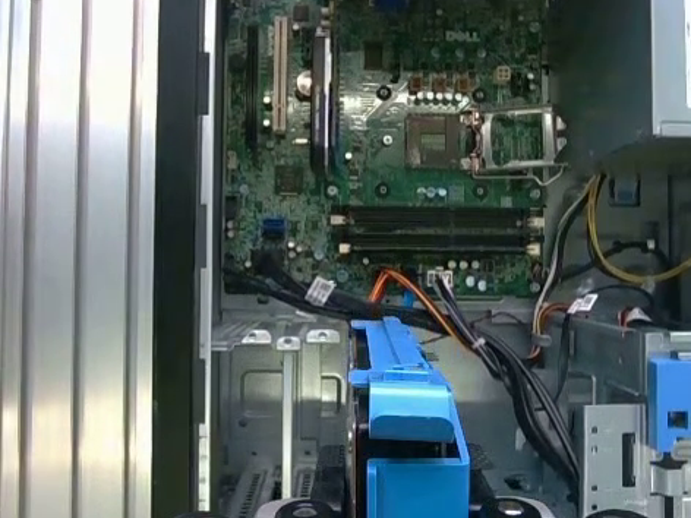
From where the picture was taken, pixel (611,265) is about 41.3 cm away.
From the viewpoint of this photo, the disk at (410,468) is 11.2 cm away.
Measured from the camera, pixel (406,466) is 11.2 cm away.
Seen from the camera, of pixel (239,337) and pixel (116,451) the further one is pixel (116,451).
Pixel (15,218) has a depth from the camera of 45.4 cm.
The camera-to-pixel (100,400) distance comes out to 45.3 cm.
